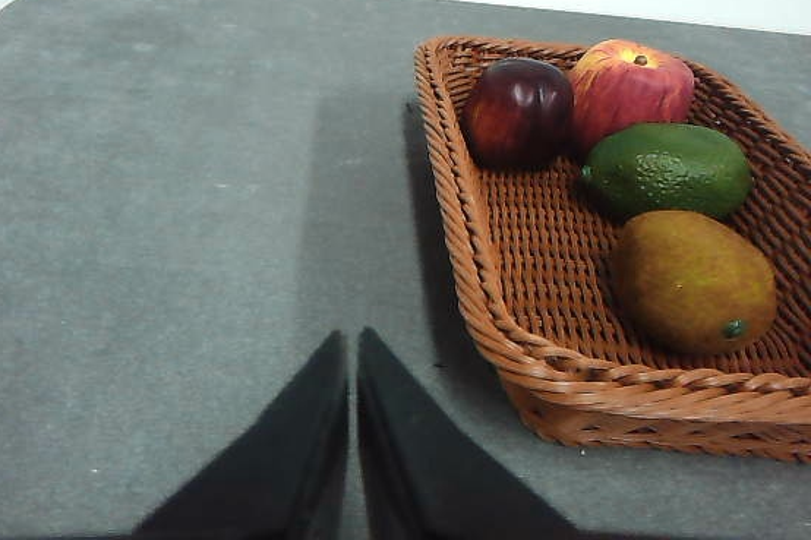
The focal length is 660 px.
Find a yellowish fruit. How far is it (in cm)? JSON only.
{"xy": [691, 278], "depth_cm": 25.5}
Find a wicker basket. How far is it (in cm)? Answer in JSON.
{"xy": [460, 217], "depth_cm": 26.4}
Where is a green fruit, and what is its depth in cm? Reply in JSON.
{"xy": [666, 171], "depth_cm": 32.7}
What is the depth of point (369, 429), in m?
0.10
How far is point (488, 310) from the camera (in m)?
0.21
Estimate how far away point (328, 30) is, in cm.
59.7
